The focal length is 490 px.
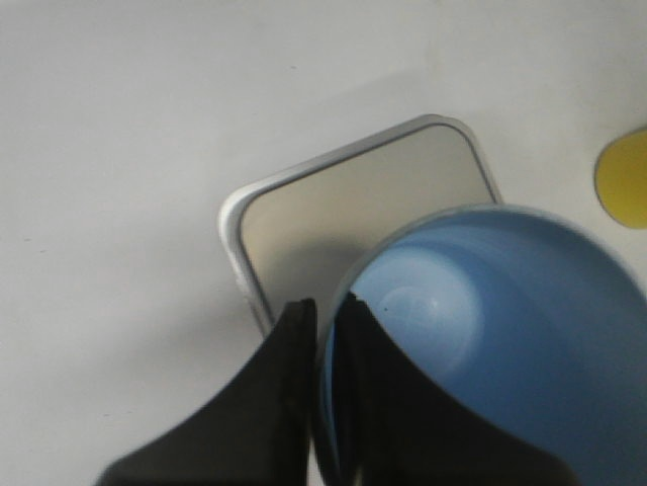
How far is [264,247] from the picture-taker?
235 mm

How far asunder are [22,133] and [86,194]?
1.71 inches

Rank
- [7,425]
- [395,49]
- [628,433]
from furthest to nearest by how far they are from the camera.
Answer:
1. [395,49]
2. [7,425]
3. [628,433]

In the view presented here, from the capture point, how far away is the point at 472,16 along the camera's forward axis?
323 millimetres

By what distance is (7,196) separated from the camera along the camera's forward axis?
0.811 feet

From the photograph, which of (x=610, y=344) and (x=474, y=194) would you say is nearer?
(x=610, y=344)

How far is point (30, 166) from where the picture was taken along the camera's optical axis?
25.1 cm

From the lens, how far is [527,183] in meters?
0.317

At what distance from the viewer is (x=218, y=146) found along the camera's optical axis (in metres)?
0.274

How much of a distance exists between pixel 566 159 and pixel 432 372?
0.672 feet

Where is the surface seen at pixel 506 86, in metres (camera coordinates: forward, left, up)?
(0.322, -0.118, 0.086)

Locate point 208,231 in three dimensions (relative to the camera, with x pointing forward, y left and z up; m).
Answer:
(0.267, 0.062, -0.006)

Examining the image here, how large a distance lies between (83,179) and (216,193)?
0.219 ft

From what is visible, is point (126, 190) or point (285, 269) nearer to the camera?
point (285, 269)

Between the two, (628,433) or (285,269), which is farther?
(285,269)

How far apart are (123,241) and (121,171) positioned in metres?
0.037

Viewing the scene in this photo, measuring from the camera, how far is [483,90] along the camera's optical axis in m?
0.318

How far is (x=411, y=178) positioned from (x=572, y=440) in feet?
0.461

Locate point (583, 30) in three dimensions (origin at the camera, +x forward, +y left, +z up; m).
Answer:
(0.343, -0.178, 0.130)

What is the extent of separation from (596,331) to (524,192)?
0.547 ft

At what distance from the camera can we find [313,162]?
247 mm

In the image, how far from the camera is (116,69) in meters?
0.267

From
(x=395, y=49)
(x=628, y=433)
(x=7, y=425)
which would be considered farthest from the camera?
(x=395, y=49)
